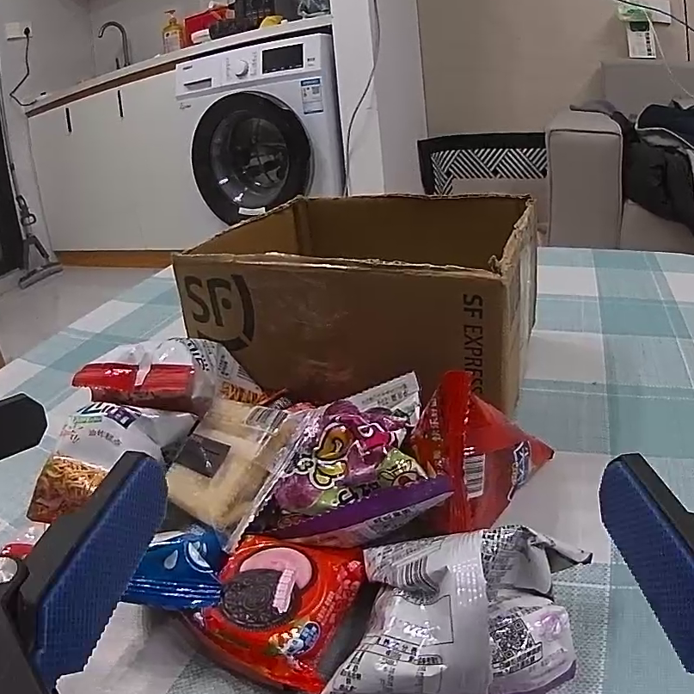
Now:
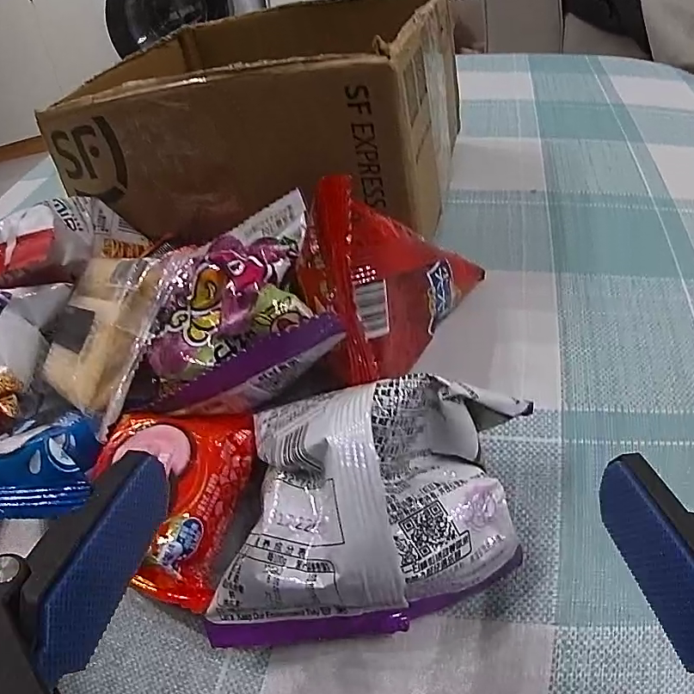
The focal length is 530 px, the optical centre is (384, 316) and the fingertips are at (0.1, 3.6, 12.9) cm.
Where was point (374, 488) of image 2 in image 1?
[480, 605]
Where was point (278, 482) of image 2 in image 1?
[398, 598]
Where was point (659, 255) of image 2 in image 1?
out of view
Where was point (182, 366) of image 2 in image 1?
[307, 503]
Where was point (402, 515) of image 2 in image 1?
[493, 628]
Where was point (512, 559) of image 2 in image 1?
[568, 671]
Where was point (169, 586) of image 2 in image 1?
[285, 673]
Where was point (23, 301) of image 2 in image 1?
[151, 421]
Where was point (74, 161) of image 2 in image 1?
[203, 306]
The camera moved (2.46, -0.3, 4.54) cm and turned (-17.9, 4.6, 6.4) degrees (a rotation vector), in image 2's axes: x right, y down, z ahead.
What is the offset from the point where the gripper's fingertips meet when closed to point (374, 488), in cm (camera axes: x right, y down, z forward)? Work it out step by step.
Same point in image 1: (480, 605)
Lens distortion: too large to triangulate
Depth by eye ≈ 11.0 cm
Right of the camera = (x - centre x) * depth / focal length = (374 - 384) * 11.0 / 530 = -0.2 cm
Down from the camera = (y - centre y) * depth / focal length = (488 - 316) * 11.0 / 530 = 3.6 cm
From the fingertips = (right, down, depth) - fingertips = (-0.2, 3.6, 11.0) - (0.1, 3.6, 12.9) = (-0.3, 0.0, -1.9) cm
Between the fingers? yes
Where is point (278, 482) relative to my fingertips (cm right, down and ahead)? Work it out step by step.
Same point in image 1: (398, 598)
Lens distortion: too large to triangulate
Depth by eye ≈ 12.4 cm
Right of the camera ≈ -2.6 cm
Down from the camera ≈ 4.1 cm
From the fingertips = (right, down, depth) - fingertips = (-2.6, 4.1, 12.4) - (0.1, 3.6, 12.9) = (-2.7, 0.5, -0.5) cm
Between the fingers? maybe
